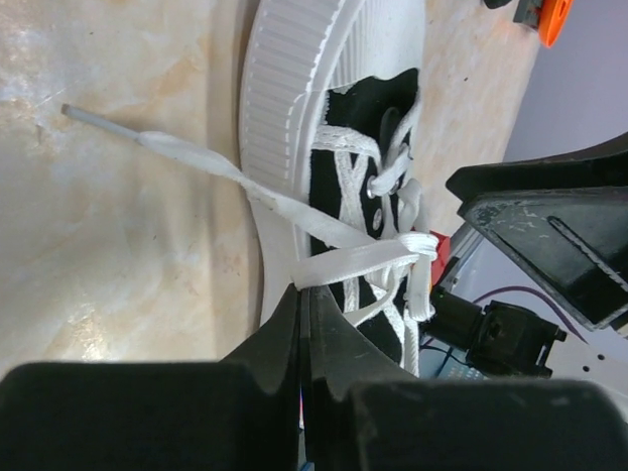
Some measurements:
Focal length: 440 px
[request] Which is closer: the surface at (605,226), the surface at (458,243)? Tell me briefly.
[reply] The surface at (605,226), it seems.
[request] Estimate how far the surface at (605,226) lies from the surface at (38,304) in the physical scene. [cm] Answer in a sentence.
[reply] The distance is about 21.4cm.
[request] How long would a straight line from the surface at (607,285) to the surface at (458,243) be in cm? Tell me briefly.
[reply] 43.8cm
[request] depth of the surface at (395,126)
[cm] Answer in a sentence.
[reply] I'd say 18.5cm.
